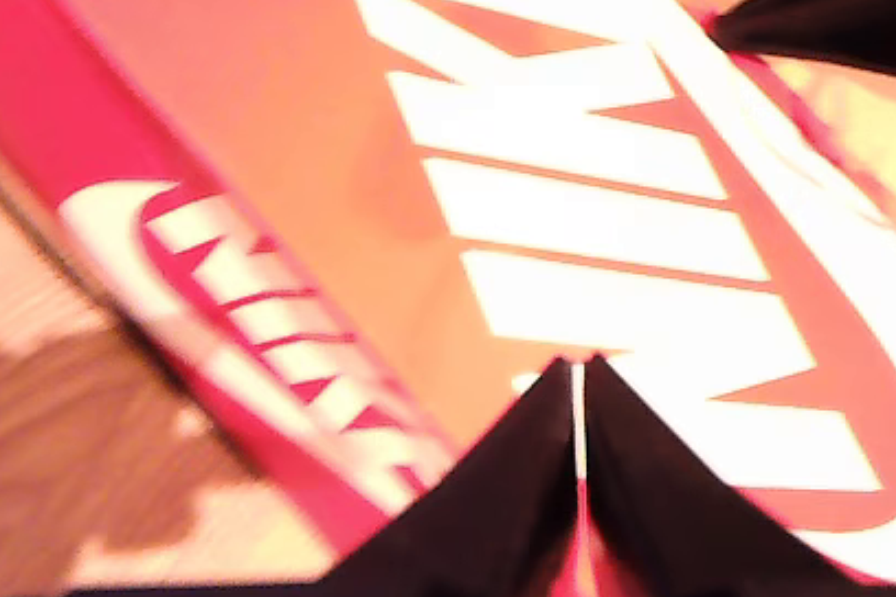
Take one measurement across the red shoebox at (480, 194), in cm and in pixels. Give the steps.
Physical span ~ 22.1 cm
Opposite edges: (224, 424), (685, 11)
Span in the image = sqrt((685 - 224)**2 + (424 - 11)**2) = 619 px
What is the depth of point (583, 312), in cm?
29.5
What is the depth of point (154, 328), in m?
0.330
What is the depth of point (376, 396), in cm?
26.5
